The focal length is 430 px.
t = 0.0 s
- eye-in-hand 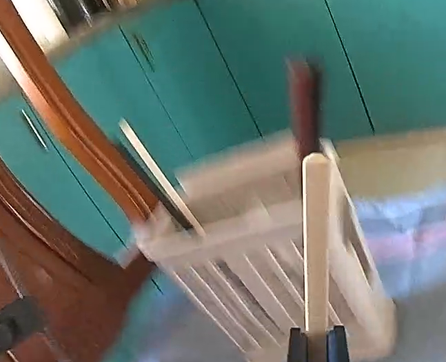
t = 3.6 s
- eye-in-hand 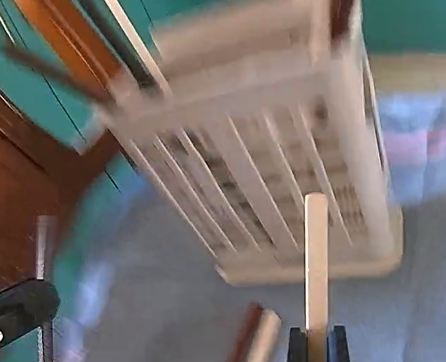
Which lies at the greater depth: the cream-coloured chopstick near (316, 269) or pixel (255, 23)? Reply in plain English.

Seen from the camera, of the cream-coloured chopstick near (316, 269) and pixel (255, 23) the further one is pixel (255, 23).

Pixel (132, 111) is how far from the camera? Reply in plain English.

As far as I can tell, pixel (132, 111) is 22.2 cm from the camera.

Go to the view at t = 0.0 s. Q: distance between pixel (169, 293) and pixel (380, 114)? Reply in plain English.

From pixel (169, 293) to pixel (380, 114) it is 107.8 cm.

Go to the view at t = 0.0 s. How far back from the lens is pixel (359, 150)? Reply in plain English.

The depth of pixel (359, 150) is 143.2 cm.

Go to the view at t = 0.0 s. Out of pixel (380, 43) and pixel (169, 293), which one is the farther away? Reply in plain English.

For pixel (380, 43) versus pixel (169, 293), the deeper object is pixel (380, 43).

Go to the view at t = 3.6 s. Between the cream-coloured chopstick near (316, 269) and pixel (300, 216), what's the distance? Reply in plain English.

In the real scene, the cream-coloured chopstick near (316, 269) and pixel (300, 216) are separated by 11.2 cm, point to point.

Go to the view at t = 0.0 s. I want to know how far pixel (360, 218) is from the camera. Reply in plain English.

The photo places pixel (360, 218) at a depth of 42.0 cm.

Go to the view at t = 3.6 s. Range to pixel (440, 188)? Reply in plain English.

The estimated depth of pixel (440, 188) from the camera is 27.0 cm.

